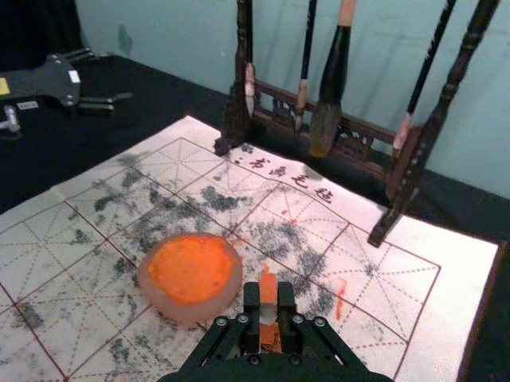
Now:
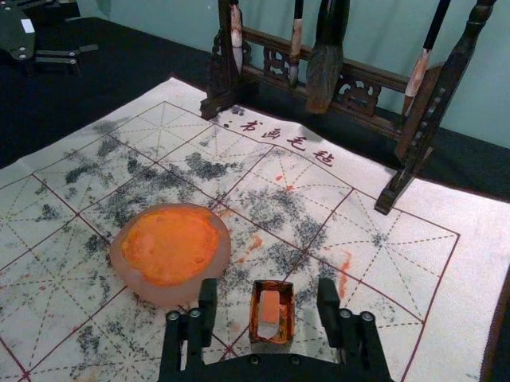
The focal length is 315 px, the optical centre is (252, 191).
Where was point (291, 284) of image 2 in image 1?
[294, 306]
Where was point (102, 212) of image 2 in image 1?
[128, 238]
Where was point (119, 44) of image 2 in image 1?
[139, 81]
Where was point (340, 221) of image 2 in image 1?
[337, 252]
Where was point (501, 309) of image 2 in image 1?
[474, 333]
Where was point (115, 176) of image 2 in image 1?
[138, 205]
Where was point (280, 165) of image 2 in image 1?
[285, 201]
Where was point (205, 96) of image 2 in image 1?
[218, 135]
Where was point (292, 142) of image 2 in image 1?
[296, 180]
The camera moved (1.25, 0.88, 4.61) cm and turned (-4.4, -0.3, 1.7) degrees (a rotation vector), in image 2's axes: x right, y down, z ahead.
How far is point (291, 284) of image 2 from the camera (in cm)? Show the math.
Same point in image 1: (294, 306)
Lens distortion: small
With the camera's turn undone = (294, 306) rotated by (4.4, 0.3, -1.7) degrees = (298, 278)
Parallax in x = 298 - 291 = 7 px, too small to triangulate
Estimated depth: about 20.6 cm
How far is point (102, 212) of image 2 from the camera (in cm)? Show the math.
Same point in image 1: (128, 238)
Lens distortion: small
With the camera's turn undone = (128, 238) rotated by (4.4, 0.3, -1.7) degrees = (132, 217)
Parallax in x = 132 - 102 = 30 px
Pixels from centre = 132 - 252 = -120 px
Depth = (focal length * move right - pixels from centre * move ahead) / parallax = (315 * 1.25 - (-120) * 4.61) / 30 = (393.75 - (-553.2)) / 30 = 946.95 / 30 = 31.6 cm
